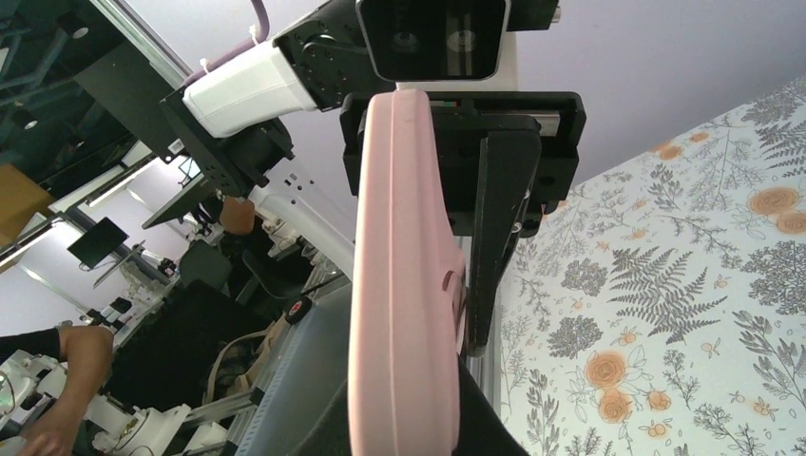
(1) For a straight-on approach to the pink case @ x=410, y=256, what lateral and vertical repositioning does the gripper need first? Answer in centimeters. A rough figure will do.
Solution: Adjust 0 centimeters to the left and 4 centimeters up.
